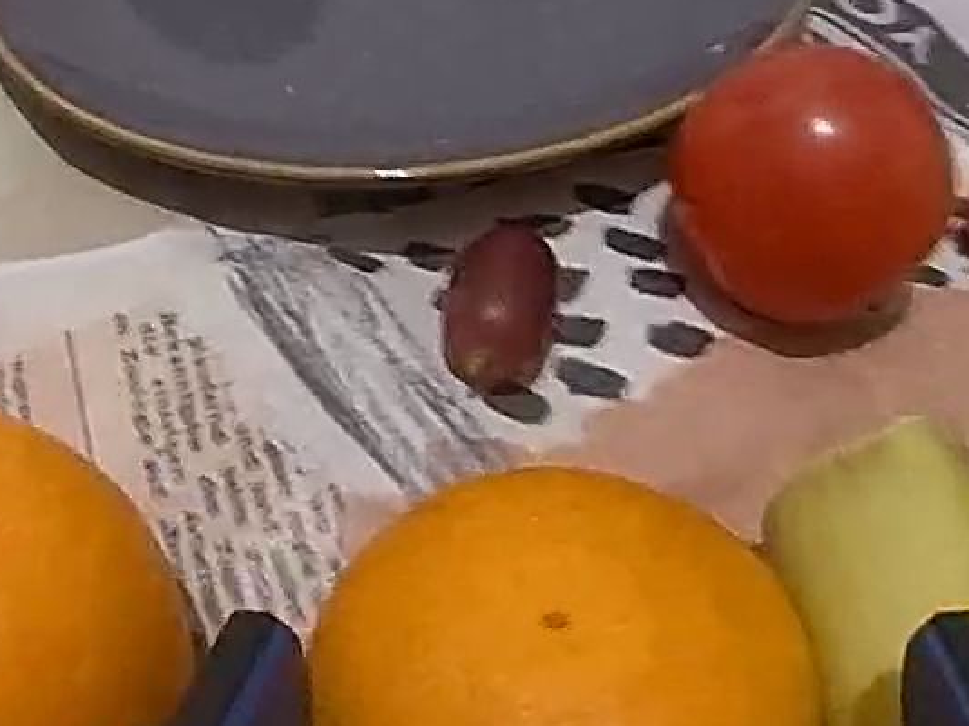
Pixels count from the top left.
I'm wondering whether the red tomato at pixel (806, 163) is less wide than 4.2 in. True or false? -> true
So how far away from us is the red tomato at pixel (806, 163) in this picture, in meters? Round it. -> ~0.17 m
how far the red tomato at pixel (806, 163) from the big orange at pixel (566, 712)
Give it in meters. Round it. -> ~0.10 m
